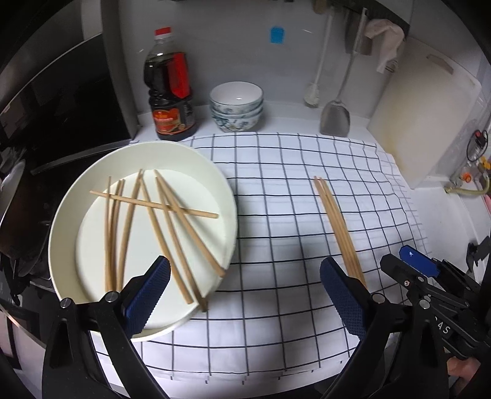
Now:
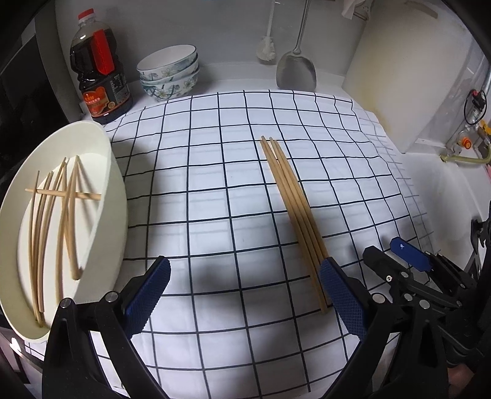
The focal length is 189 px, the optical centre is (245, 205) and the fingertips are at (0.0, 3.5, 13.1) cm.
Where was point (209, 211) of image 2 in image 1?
[284, 231]
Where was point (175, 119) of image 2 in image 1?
[246, 153]
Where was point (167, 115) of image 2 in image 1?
[238, 148]
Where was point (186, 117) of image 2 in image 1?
[255, 152]
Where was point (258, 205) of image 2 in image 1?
[316, 228]
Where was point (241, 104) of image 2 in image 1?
[296, 146]
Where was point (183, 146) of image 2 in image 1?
[256, 177]
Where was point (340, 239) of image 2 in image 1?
[366, 253]
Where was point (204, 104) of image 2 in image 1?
[268, 142]
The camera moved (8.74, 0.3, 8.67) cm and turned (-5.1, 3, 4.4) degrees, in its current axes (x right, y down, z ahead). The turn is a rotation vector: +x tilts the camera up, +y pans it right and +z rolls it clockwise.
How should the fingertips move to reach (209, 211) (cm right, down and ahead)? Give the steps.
In image 1: (284, 231)
Lens distortion: small
With the camera's turn undone = (284, 231) rotated by (5.1, -3, -4.4) degrees = (275, 211)
Shift in x = 275 - 209 = 66 px
Pixels from centre = 275 - 245 = 30 px
Depth = (focal length × move right - pixels from centre × move ahead) / shift = (189 × 8.74 - 30 × 8.67) / 66 = (1651.86 - 260.1) / 66 = 1391.76 / 66 = 21.1 cm
Right of the camera = (x - centre x) × depth / focal length = (209 - 245) × 21.1 / 189 = -4.0 cm
Down from the camera = (y - centre y) × depth / focal length = (211 - 205) × 21.1 / 189 = 0.7 cm
Offset = (right, down, depth) - fingertips = (-4.0, 0.7, 21.1) - (0.0, 3.5, 13.1) = (-4.0, -2.8, 8.0) cm
Is that point where the fingertips would close? no
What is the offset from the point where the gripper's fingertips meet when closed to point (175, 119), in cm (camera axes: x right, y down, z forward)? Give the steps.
In image 1: (246, 153)
Lens distortion: too large to triangulate
Depth ≈ 27.0 cm
Right of the camera ≈ -11.4 cm
Down from the camera ≈ -14.0 cm
Offset = (right, down, depth) - fingertips = (-11.4, -14.0, 27.0) - (0.0, 3.5, 13.1) = (-11.4, -17.5, 13.9) cm
Is that point where the fingertips would close? no
